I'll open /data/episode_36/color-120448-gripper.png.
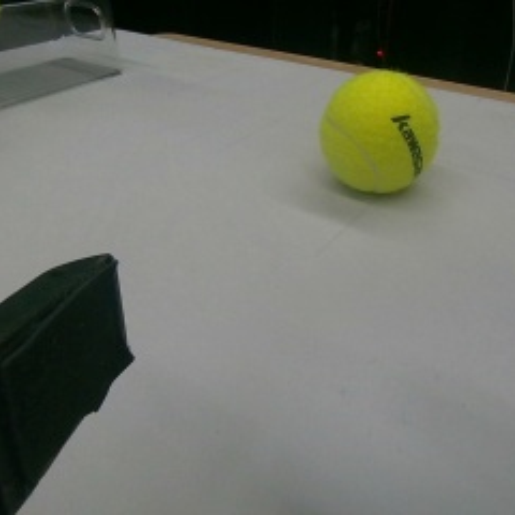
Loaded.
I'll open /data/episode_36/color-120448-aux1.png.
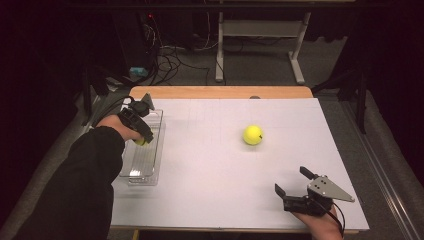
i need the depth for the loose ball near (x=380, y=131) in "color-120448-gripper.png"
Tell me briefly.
The camera is 9.1 inches from the loose ball near (x=380, y=131) in "color-120448-gripper.png".

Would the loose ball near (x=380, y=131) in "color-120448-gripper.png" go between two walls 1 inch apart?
nope

